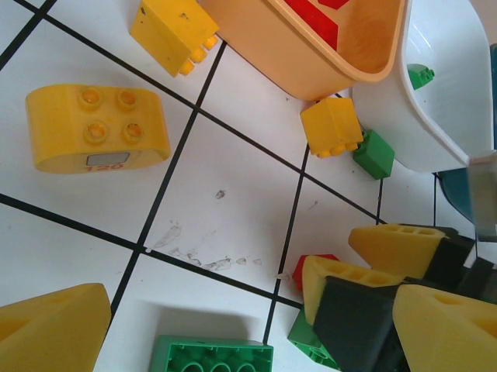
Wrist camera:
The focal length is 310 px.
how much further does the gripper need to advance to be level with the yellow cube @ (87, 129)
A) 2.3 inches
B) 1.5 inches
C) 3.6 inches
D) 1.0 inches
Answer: A)
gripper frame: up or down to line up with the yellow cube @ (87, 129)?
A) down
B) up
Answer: B)
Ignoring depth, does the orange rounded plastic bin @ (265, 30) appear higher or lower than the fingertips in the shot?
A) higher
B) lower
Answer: A)
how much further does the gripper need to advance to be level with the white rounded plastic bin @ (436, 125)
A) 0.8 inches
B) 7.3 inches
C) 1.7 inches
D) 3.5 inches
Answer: B)
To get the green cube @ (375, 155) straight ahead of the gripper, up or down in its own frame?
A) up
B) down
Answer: B)
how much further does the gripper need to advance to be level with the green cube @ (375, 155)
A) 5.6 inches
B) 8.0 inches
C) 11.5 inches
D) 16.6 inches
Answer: B)
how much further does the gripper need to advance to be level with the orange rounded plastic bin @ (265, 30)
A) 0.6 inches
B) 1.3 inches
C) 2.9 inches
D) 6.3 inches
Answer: D)
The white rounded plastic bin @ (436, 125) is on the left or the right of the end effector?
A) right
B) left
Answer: A)
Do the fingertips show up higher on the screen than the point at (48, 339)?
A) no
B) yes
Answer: B)
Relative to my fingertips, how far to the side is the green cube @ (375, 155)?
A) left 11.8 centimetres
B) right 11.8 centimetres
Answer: B)
